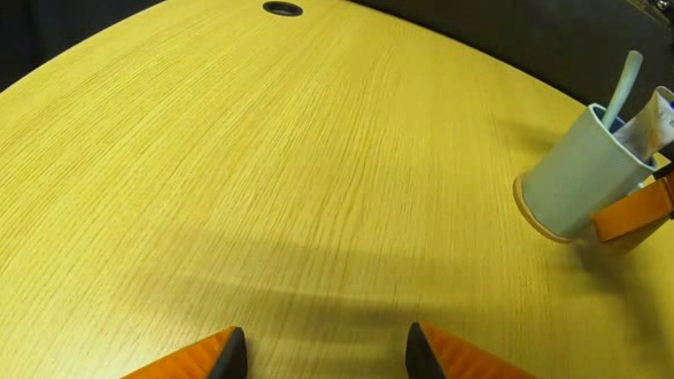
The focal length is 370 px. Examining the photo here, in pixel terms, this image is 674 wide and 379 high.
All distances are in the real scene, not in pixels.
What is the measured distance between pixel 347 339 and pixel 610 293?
0.789 ft

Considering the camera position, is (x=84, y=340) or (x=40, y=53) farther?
(x=40, y=53)

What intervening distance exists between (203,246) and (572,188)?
0.252 metres

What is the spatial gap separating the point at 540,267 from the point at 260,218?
0.659 feet

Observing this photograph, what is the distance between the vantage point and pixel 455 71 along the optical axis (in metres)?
0.433

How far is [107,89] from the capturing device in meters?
0.225

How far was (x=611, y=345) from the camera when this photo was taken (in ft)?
0.657

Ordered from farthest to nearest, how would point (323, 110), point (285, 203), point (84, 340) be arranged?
point (323, 110)
point (285, 203)
point (84, 340)

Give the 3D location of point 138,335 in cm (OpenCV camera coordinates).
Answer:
(-8.8, 7.4, 13.4)

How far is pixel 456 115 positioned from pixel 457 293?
8.56 inches

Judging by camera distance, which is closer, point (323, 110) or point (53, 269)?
point (53, 269)

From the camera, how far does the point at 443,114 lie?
0.341m

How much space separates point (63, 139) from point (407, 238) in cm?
22.8

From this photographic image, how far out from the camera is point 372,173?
0.246 m

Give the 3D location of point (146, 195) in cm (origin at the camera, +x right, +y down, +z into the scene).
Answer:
(-10.3, 0.4, 18.0)

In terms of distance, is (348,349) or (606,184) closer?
(348,349)

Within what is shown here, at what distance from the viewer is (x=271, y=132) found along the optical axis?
0.244m

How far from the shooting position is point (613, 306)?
0.752 ft

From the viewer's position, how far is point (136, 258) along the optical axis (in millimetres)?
157

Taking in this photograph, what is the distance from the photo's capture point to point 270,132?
243mm

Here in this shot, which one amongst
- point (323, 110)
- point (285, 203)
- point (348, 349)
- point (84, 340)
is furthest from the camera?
point (323, 110)

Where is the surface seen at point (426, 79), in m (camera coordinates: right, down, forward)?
(0.100, -0.139, 0.385)

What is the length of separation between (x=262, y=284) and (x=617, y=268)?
31.4cm
